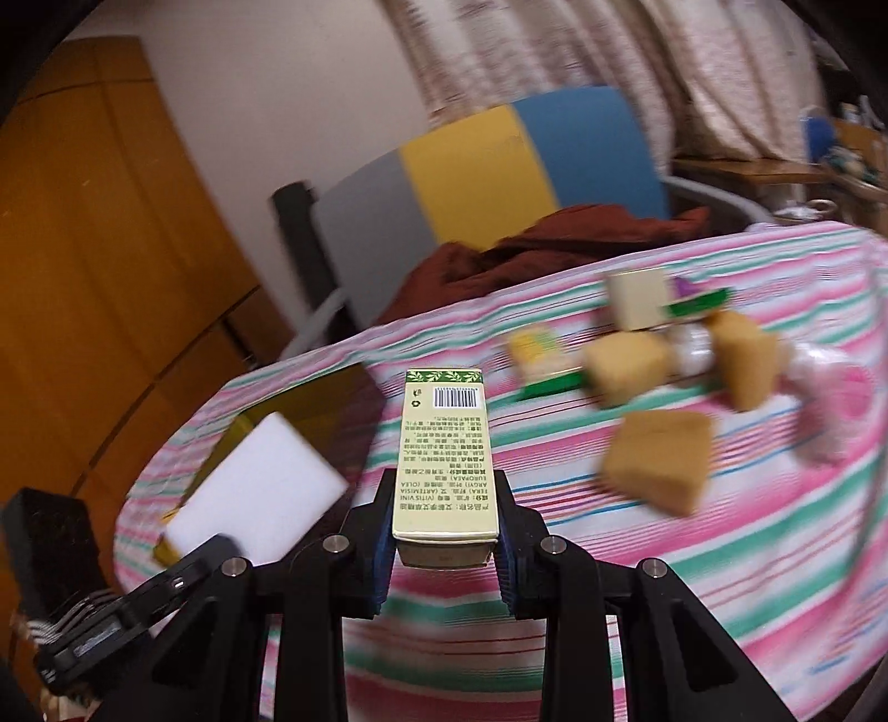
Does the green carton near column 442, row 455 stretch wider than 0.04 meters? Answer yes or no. no
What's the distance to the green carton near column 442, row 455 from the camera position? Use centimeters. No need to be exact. 11
